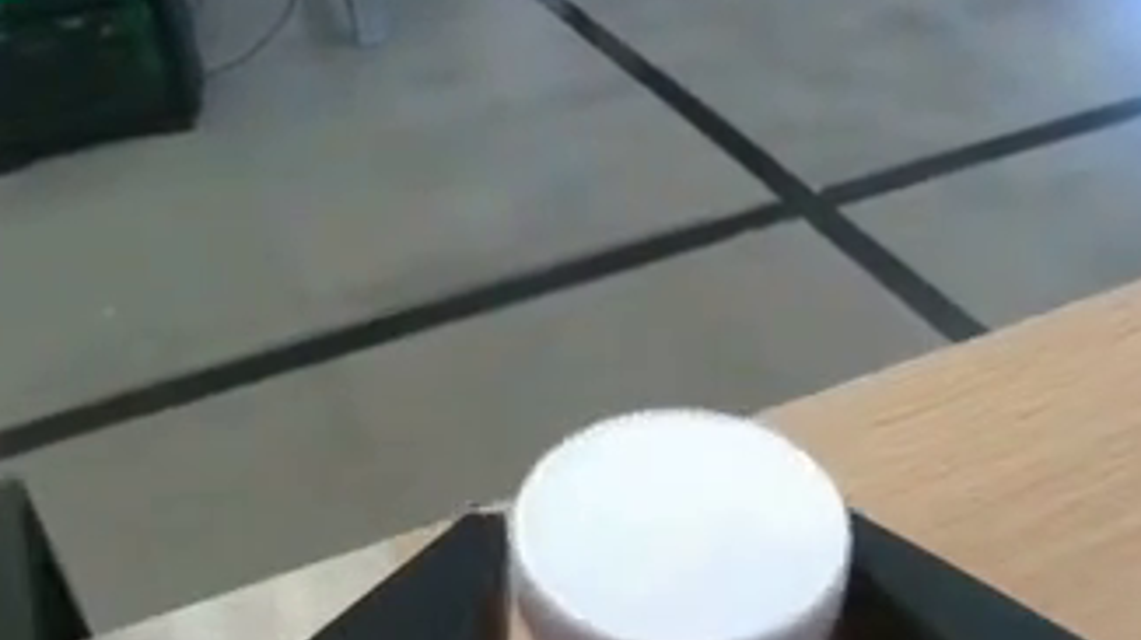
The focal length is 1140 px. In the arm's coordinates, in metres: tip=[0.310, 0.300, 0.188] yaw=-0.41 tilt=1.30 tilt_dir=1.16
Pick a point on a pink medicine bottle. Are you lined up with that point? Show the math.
Pink medicine bottle: at (680, 512)
Where the gripper would land if it went straight down: (651, 562)
Offset right in the picture: about 0.001 m
Offset up in the picture: about -0.013 m, ignoring height (the point only appears above the landing spot because of the viewpoint)
Picture right, in the arm's axes = (cos(yaw), sin(yaw)) = (cos(-0.41), sin(-0.41)) = (0.917, -0.399)
Picture up, in the arm's axes = (-sin(yaw), cos(yaw)) = (0.399, 0.917)
Move = offset right * picture right + offset up * picture up = 0.001 * (0.917, -0.399) + (-0.013) * (0.399, 0.917) = (-0.004, -0.012) m
New position = tip + move = (0.310, 0.300) + (-0.004, -0.012) = (0.306, 0.288) m
Distance to move = sqrt((-0.004)^2 + (-0.012)^2) = 0.013 m
Lined up (within 0.02 m)? 0.013 < 0.02, so yes
